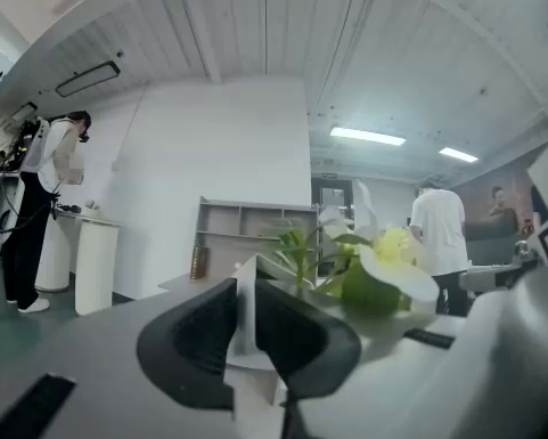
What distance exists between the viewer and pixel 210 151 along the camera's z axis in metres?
1.407

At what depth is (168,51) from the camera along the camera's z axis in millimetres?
1124

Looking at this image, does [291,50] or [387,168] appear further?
[387,168]

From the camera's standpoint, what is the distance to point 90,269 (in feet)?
2.581

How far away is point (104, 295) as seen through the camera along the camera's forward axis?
2.861 feet

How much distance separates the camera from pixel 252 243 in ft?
4.322

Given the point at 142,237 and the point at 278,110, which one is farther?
the point at 278,110

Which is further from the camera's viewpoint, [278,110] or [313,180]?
[313,180]

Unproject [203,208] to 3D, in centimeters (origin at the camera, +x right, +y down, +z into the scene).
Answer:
(-54.6, -8.2, 125.8)

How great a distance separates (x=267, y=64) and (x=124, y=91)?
202.1 cm

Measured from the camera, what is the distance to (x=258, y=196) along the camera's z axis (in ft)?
4.547

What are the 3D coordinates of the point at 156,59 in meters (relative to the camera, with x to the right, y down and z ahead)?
(-1.286, -1.837, 1.179)

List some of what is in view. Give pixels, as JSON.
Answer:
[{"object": "blooms", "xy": [382, 269]}]

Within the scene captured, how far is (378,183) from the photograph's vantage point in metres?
4.255

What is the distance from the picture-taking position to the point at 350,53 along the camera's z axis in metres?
1.308

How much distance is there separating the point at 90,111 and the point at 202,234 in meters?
2.706

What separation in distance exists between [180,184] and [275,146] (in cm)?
91.8

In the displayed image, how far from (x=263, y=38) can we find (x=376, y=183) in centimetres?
420.8
